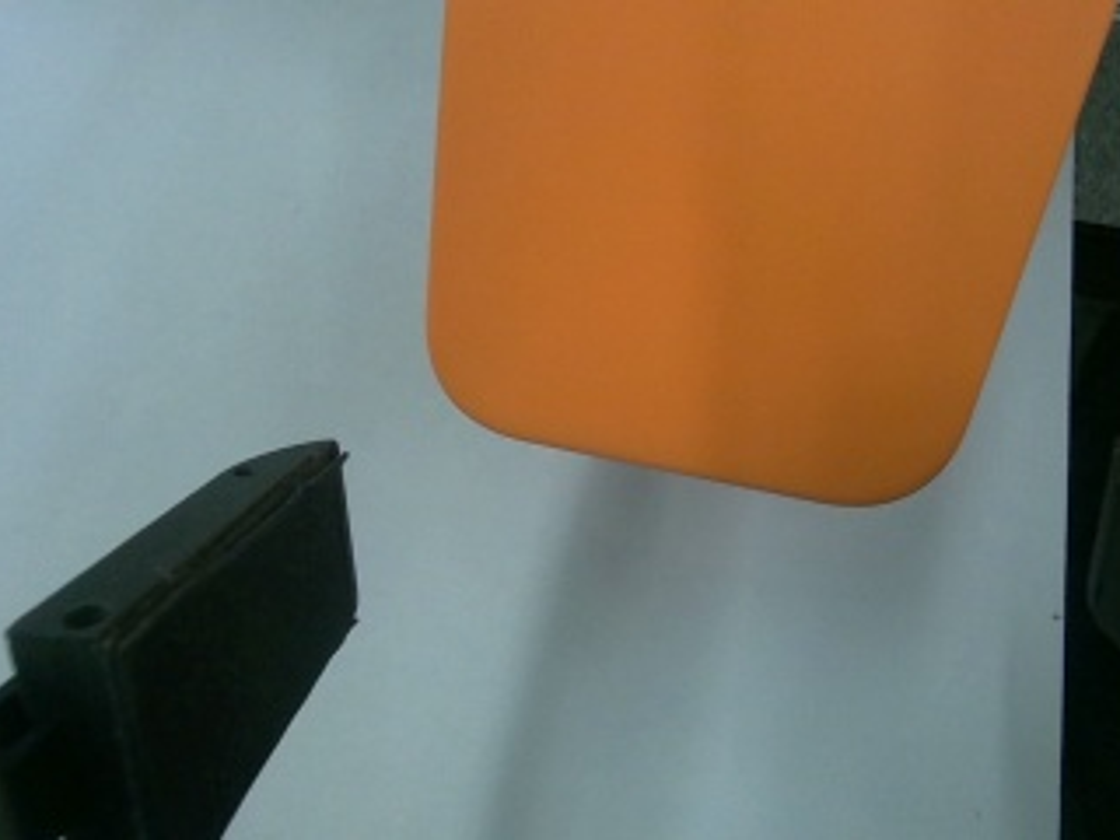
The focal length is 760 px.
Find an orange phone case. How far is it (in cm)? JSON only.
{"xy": [747, 176], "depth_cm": 9.2}
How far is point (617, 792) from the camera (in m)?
0.15
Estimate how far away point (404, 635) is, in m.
0.16
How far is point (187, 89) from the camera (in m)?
0.21
